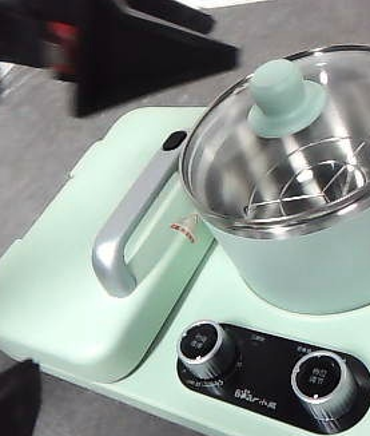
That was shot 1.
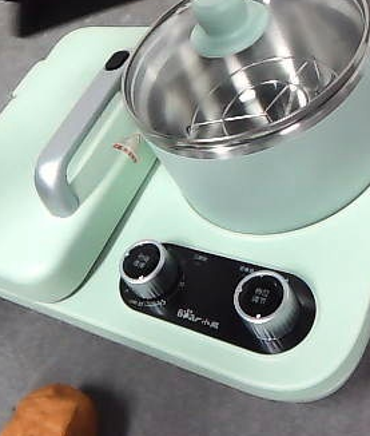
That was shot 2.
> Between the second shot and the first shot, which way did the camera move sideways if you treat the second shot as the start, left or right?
Left.
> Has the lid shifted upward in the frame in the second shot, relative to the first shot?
Yes.
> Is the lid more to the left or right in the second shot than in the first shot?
Left.
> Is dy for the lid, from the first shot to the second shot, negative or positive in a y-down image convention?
Negative.
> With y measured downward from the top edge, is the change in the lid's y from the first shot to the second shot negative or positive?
Negative.
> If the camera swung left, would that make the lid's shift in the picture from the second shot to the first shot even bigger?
Yes.
